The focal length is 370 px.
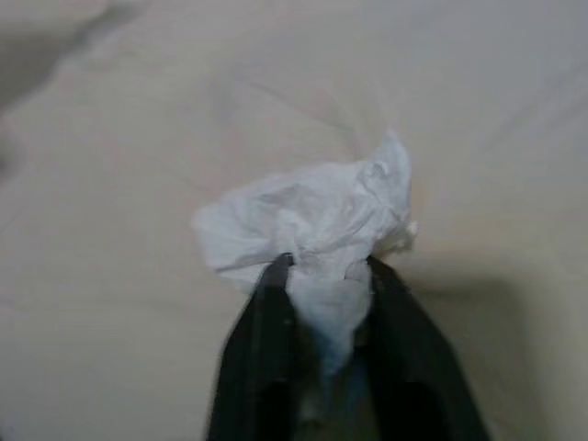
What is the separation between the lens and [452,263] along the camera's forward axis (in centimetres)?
10.0

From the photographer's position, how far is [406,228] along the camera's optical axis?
106 mm

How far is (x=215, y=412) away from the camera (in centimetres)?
6.2

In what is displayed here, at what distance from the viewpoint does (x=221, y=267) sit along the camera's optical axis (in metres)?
0.103

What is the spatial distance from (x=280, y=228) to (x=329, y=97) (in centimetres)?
5.7

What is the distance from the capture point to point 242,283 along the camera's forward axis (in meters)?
0.101

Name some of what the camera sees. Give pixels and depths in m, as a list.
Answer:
- crumpled white tissue (309, 220): 0.101 m

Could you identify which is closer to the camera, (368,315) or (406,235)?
(368,315)

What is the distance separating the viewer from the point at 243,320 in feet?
0.231

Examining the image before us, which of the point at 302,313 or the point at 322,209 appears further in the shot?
the point at 322,209

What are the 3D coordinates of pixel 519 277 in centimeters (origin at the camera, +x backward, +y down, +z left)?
(-9.2, 1.5, -5.6)

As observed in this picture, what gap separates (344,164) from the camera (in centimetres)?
11.2

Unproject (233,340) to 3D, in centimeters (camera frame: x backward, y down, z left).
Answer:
(-6.9, 2.3, 1.1)

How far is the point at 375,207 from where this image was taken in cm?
9.5

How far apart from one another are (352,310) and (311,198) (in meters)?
0.041

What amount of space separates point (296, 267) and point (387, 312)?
2.5 centimetres

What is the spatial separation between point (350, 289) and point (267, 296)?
0.017 metres

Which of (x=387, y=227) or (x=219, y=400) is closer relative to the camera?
(x=219, y=400)
